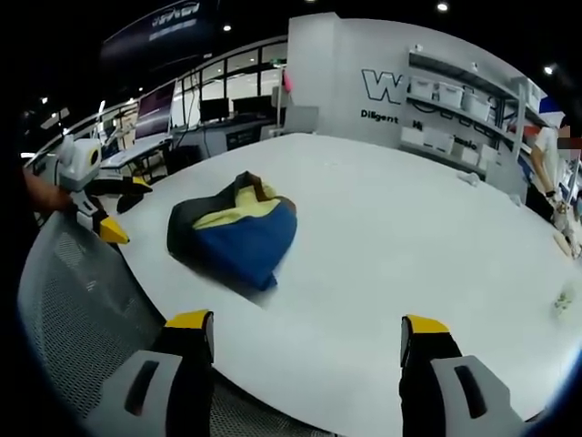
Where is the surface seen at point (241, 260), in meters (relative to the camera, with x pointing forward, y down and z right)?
(0.208, 0.038, -0.068)

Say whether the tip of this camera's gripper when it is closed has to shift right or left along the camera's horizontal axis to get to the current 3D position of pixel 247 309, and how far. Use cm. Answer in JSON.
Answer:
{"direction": "left", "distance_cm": 6.9}

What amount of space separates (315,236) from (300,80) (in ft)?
9.044

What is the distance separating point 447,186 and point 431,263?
504 mm

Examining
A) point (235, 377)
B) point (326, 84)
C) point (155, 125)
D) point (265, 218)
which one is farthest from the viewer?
point (326, 84)

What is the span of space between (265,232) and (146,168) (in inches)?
181.13

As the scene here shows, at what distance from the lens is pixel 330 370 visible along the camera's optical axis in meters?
0.136

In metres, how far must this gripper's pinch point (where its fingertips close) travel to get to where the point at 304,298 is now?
0.082

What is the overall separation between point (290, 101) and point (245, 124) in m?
0.785

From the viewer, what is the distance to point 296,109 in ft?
7.365

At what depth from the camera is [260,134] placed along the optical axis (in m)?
2.353

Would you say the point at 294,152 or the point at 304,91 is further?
the point at 304,91

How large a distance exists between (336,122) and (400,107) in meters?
0.967

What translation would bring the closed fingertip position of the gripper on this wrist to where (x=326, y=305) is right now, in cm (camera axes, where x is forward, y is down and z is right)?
(7.0, 3.0, 1.6)

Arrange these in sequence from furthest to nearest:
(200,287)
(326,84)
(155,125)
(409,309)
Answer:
(326,84) → (155,125) → (200,287) → (409,309)

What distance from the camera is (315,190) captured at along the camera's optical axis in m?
0.430

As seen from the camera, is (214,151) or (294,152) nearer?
(294,152)

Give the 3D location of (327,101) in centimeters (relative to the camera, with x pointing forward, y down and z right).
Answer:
(218.5, -170.2, 35.6)

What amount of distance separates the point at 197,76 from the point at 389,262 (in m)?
6.049

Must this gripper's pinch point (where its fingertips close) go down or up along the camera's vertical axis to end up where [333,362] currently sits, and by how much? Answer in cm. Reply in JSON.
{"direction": "down", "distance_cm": 7.0}

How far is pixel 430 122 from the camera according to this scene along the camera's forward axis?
186.3 cm

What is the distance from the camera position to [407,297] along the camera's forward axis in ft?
0.656

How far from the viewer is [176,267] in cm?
23.0

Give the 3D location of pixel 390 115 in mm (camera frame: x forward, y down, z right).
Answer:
(2094, -1529, 1215)

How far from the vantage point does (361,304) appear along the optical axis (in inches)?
7.76

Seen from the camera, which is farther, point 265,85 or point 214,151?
point 265,85

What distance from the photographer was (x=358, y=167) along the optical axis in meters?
0.592
